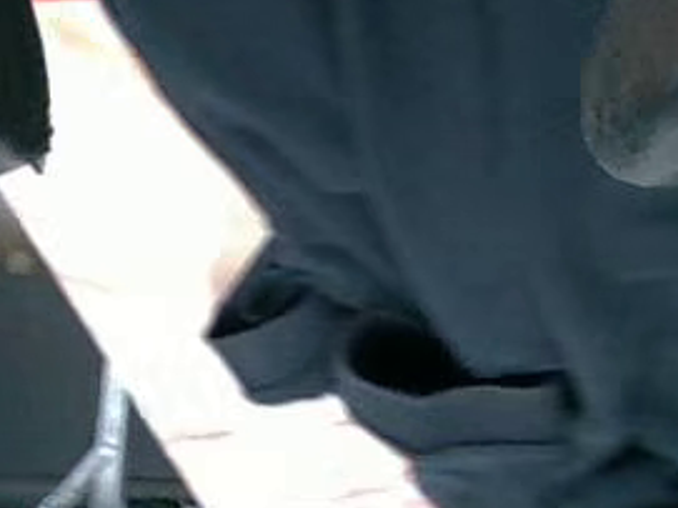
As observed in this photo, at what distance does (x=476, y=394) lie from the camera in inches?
11.73

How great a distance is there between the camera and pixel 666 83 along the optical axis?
3.18 inches

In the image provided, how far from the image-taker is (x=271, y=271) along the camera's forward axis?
13.51 inches

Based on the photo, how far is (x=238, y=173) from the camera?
0.268 m

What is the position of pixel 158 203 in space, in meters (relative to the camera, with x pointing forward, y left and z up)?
(0.343, 0.062, 0.018)

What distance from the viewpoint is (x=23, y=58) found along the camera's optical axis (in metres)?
0.091

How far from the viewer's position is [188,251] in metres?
0.365

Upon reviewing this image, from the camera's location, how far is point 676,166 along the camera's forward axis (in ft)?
0.292

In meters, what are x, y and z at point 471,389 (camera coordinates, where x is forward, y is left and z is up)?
(0.300, -0.040, -0.040)

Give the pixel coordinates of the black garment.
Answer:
[551,118]

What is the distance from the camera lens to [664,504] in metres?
0.323
